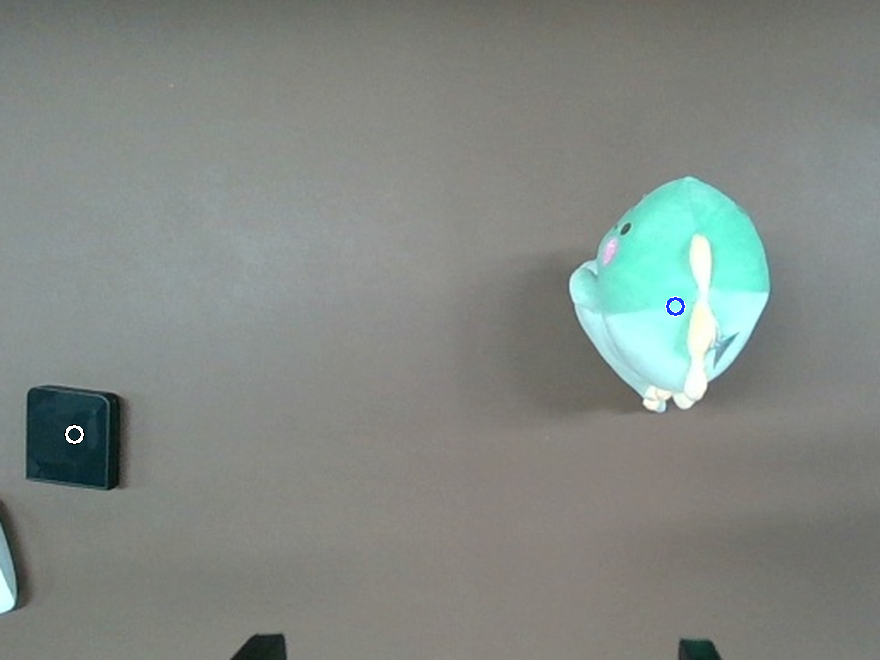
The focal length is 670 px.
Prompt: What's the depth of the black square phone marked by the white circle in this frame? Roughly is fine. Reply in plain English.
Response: Roughly 0.57 m.

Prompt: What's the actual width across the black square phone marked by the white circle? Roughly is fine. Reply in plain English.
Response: Best guess: 0.08 m.

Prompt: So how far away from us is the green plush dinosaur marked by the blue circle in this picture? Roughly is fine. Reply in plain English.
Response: Roughly 0.38 m from the viewpoint.

